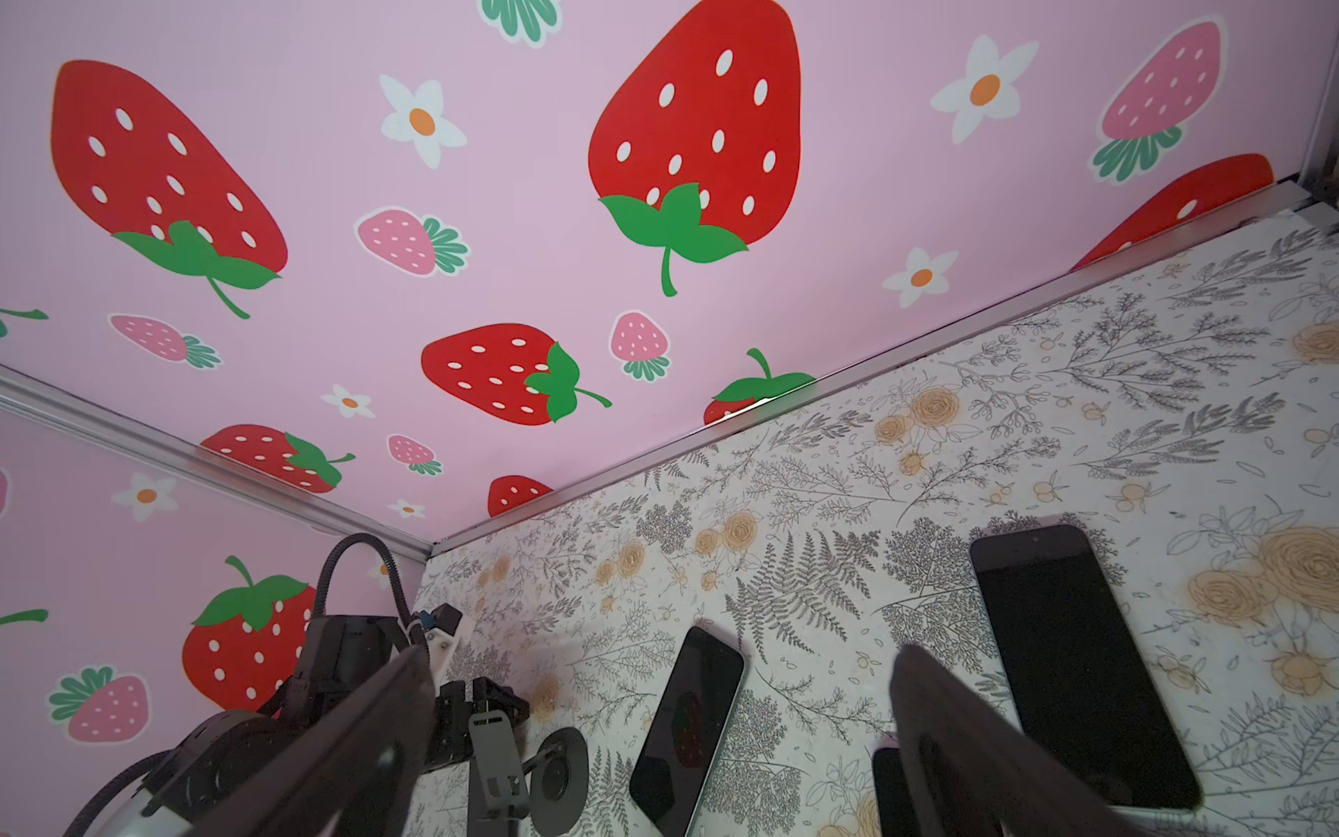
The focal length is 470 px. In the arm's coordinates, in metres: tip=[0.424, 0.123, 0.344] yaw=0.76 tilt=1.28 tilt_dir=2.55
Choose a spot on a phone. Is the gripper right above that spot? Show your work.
Phone: at (1081, 684)
Spot straight below the gripper: (978, 817)
Offset right in the image: about 0.081 m
Offset up in the image: about 0.057 m
Image right, in the arm's axes = (cos(yaw), sin(yaw)) = (cos(0.76), sin(0.76)) = (0.725, 0.689)
Image up, in the arm's axes = (-sin(yaw), cos(yaw)) = (-0.689, 0.725)
Move = offset right * image right + offset up * image up = 0.081 * (0.725, 0.689) + 0.057 * (-0.689, 0.725) = (0.019, 0.097) m
Target = tip + move = (0.424, 0.123) + (0.019, 0.097) = (0.443, 0.220) m
Length of the move = sqrt(0.019^2 + 0.097^2) = 0.099 m
Lined up (within 0.02 m)? 0.099 >= 0.02, so no
